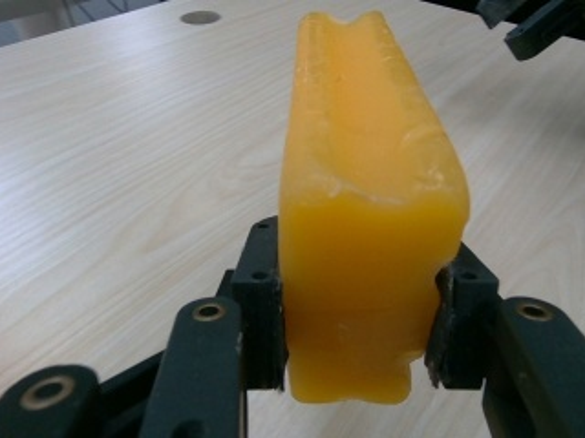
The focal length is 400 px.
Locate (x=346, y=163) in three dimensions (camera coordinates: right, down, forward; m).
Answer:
(0.010, -0.010, 0.073)

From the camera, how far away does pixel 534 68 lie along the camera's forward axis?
0.419 metres

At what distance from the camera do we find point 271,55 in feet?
1.416

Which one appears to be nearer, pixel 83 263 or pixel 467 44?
pixel 83 263

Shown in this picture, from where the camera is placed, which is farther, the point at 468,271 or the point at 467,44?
the point at 467,44

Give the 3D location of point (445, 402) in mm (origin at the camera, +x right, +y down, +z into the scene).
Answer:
(68, 81, 171)

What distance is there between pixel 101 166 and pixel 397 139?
266 millimetres

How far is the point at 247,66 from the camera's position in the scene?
41.1 cm

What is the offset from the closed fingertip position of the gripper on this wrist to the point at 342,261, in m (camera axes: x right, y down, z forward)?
(-0.007, 0.000, -0.041)

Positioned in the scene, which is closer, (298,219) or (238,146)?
(298,219)

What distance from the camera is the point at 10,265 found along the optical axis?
229mm

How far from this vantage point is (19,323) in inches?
7.93

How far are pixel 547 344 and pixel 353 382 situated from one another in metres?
0.043

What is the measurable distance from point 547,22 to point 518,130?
99mm

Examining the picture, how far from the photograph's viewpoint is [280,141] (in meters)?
0.314

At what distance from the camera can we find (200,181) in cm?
27.9

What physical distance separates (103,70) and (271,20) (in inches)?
8.61

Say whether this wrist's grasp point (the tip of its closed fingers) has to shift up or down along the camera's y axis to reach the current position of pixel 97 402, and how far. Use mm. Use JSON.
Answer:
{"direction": "down", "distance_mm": 18}

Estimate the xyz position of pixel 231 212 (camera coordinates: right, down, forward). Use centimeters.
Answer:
(-3.9, -0.4, 25.6)

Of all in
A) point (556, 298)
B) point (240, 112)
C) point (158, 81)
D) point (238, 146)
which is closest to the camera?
point (556, 298)

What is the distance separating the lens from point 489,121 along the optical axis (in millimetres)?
335

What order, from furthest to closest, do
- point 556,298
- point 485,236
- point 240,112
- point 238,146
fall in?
point 240,112
point 238,146
point 485,236
point 556,298

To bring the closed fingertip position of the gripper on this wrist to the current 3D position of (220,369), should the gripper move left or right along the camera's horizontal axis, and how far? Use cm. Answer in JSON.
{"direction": "left", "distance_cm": 2.6}

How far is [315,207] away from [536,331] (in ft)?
0.134

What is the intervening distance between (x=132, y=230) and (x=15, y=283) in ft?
0.210

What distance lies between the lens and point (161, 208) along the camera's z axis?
259mm

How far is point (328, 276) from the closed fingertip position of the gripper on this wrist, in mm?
40
